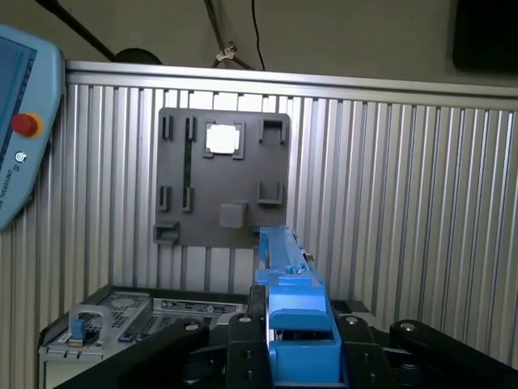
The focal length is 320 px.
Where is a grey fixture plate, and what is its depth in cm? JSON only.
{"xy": [222, 185], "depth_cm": 50.5}
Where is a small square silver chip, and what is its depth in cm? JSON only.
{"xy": [222, 139], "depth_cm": 48.9}
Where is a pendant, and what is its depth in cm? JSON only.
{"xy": [23, 154], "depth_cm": 46.6}
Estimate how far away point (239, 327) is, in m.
0.11
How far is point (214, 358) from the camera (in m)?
0.11
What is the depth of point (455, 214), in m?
0.52
